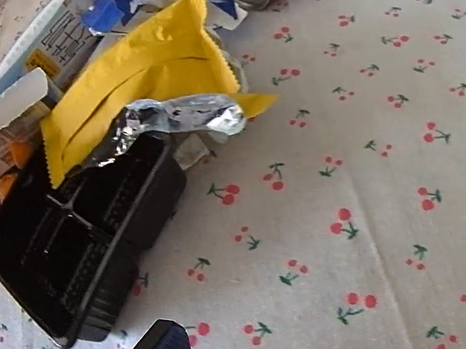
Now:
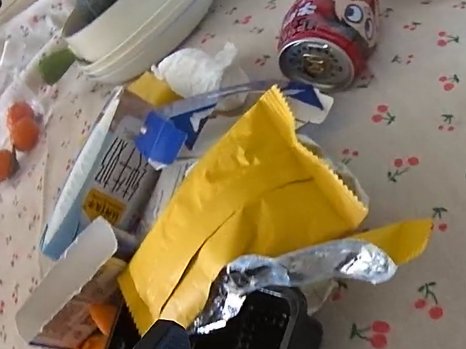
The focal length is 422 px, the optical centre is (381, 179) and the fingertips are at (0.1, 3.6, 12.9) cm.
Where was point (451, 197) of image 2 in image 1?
[315, 104]
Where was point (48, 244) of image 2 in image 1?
out of view
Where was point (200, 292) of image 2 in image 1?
[103, 126]
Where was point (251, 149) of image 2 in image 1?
[168, 29]
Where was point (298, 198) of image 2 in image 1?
[192, 71]
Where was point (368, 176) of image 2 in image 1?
[256, 77]
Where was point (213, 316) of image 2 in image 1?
[108, 154]
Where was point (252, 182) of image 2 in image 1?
[161, 51]
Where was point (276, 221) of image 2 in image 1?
[171, 83]
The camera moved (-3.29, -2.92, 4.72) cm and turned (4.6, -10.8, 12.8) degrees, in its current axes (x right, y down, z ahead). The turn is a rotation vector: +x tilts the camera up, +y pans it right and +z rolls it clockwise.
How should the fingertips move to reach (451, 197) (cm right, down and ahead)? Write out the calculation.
In image 1: (315, 104)
Lens distortion: small
Corrected for the turn = (315, 104) rotated by (-4.6, 10.8, -12.8) degrees = (384, 146)
Parallax in x = 384 − 451 = -67 px
Pixels from centre = 384 − 381 = 3 px
Depth = (focal length × move right − pixels from centre × move ahead) ÷ parallax = (422 × (-3.29) − 3 × 4.72) ÷ (-67) = (-1388.38 − 14.16) ÷ (-67) = -1402.54 ÷ (-67) = 20.9 cm
Right of the camera = (x − centre x) × depth ÷ focal length = (451 − 381) × 20.9 ÷ 422 = 3.5 cm
Down from the camera = (y − centre y) × depth ÷ focal length = (197 − 179) × 20.9 ÷ 422 = 0.9 cm
From the fingertips = (right, down, depth) − fingertips = (3.5, 0.9, 20.9) − (0.1, 3.6, 12.9) = (3.4, -2.7, 8.0) cm
Between the fingers? no
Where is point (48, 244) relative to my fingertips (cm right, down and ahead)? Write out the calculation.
In image 1: out of view, so can't triangulate
Depth ≈ 20.5 cm
Right of the camera ≈ -21.3 cm
Down from the camera ≈ 4.2 cm
From the fingertips = (right, down, depth) − fingertips = (-21.3, 4.2, 20.5) − (0.1, 3.6, 12.9) = (-21.4, 0.6, 7.6) cm
Between the fingers? no
